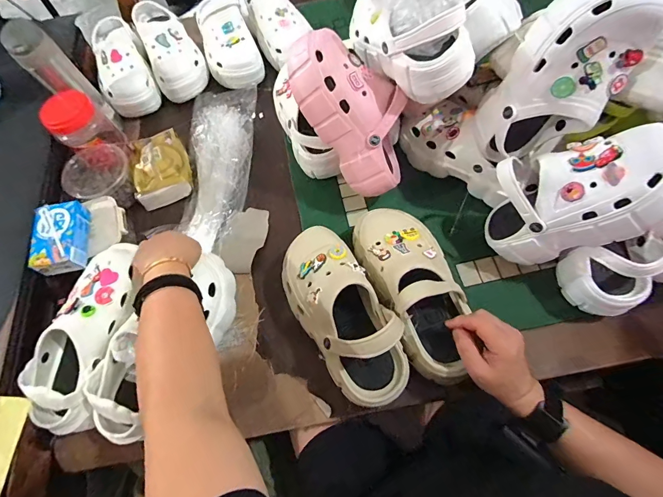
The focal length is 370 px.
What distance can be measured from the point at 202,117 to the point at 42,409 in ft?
1.846

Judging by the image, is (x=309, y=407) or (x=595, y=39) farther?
(x=309, y=407)

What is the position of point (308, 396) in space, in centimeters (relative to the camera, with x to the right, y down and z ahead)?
(-3.4, 21.5, 54.3)

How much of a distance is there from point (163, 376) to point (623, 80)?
1.958 feet

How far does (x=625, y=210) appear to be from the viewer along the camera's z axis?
43.6 centimetres

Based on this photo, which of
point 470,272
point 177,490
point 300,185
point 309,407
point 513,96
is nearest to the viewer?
point 177,490

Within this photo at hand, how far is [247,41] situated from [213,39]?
6.9 centimetres

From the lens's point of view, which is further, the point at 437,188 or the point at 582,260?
the point at 437,188

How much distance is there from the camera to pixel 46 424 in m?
0.511

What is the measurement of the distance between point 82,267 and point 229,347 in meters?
0.260

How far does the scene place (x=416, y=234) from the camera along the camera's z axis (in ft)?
1.795

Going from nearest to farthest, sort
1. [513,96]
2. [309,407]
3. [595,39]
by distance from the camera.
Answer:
1. [595,39]
2. [513,96]
3. [309,407]

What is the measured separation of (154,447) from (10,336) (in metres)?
0.386

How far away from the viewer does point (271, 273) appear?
629 millimetres

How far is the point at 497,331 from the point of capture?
1.429ft

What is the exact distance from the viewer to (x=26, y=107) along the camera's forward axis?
743mm

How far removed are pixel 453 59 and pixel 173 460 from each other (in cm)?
53.3

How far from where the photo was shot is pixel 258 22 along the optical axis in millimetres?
785

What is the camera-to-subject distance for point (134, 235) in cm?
68.3

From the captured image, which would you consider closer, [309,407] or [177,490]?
[177,490]

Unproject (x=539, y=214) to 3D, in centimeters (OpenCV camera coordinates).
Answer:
(27.7, -4.6, 49.9)

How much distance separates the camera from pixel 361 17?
570 millimetres

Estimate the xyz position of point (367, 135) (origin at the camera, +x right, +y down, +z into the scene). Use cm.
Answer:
(5.3, -16.6, 55.0)
